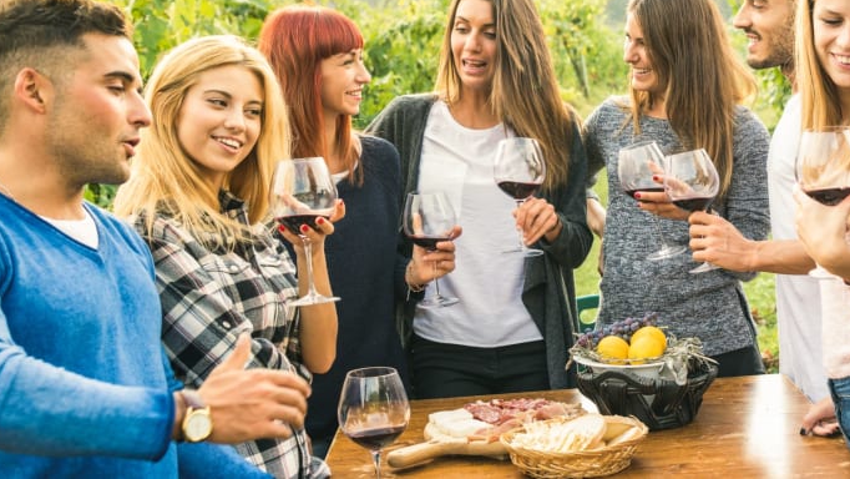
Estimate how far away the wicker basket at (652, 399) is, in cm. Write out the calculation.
Endpoints: (576, 382), (715, 379)
True size: about 31.1 cm
Size in the image = sqrt((715 - 576)^2 + (382 - 379)^2) = 139 px
Focal length: about 1010 px
Depth = focal length * true size / size in the image = 1010 * 31.1 / 139 = 226.0 cm
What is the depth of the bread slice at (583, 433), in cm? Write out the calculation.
Endpoints: (566, 428), (606, 428)
True size: about 8.4 cm
Size in the image = 606 - 566 = 40 px
Depth = focal length * true size / size in the image = 1010 * 8.4 / 40 = 212.1 cm
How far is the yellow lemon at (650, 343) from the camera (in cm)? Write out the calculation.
Endpoints: (629, 343), (667, 343)
True size: about 8.7 cm
Size in the image = 667 - 629 = 38 px
Depth = focal length * true size / size in the image = 1010 * 8.7 / 38 = 231.2 cm
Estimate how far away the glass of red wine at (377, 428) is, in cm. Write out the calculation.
Endpoints: (375, 366), (375, 478)
True size: about 20.6 cm
Size in the image = 478 - 366 = 112 px
Depth = focal length * true size / size in the image = 1010 * 20.6 / 112 = 185.8 cm
